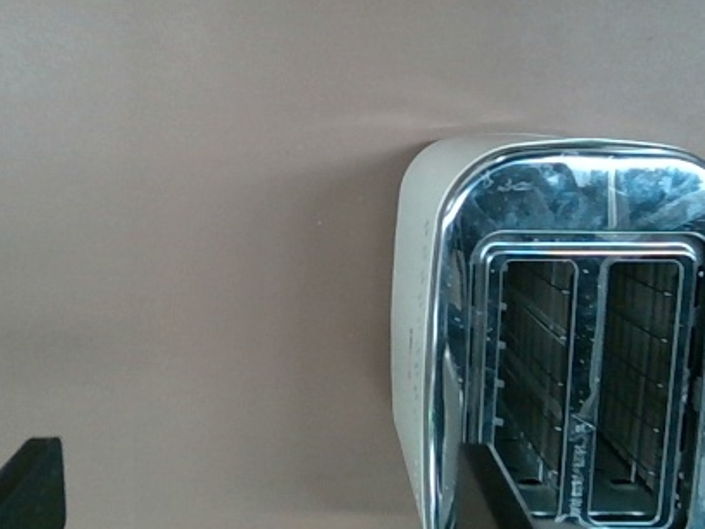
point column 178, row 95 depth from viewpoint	47.7 centimeters
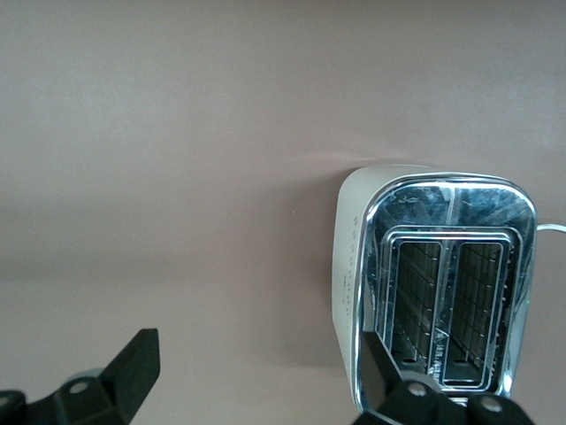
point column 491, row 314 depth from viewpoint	31.0 centimeters
